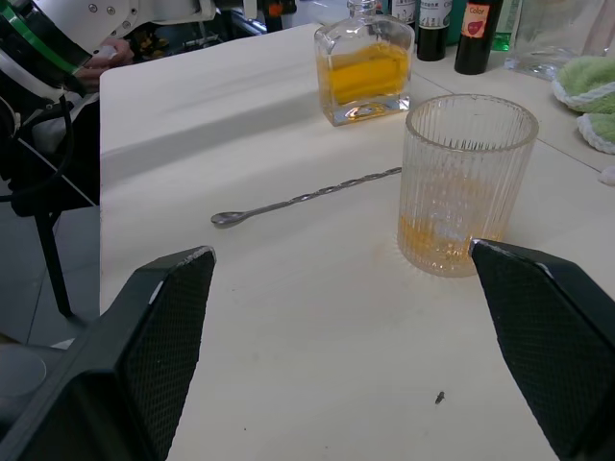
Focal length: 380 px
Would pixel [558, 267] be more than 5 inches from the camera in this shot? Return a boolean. false
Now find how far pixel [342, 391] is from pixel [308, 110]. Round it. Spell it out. thirteen inches
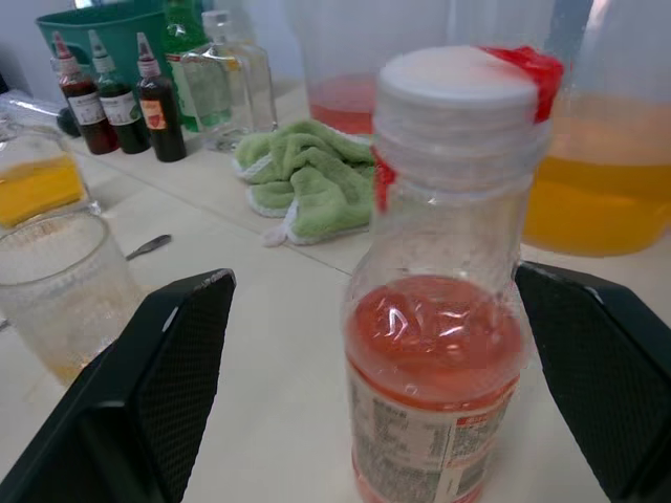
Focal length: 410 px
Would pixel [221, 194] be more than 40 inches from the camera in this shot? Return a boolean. false
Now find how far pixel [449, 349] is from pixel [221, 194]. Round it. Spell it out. fifteen inches
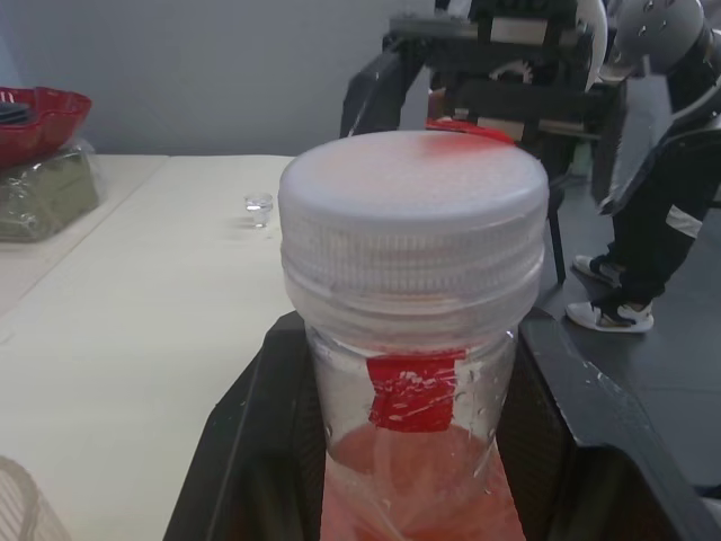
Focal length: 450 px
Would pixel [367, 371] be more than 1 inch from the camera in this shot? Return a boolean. true
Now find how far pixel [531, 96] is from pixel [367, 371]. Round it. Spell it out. six inches
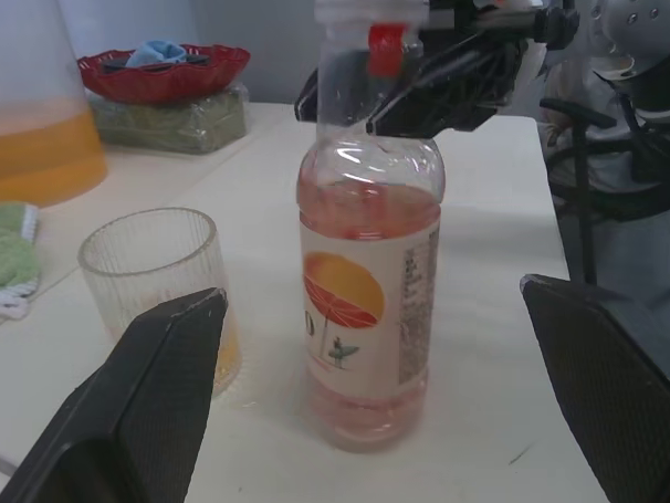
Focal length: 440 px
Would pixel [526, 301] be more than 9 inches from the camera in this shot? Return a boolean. false
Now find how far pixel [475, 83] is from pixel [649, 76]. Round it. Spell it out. seven inches
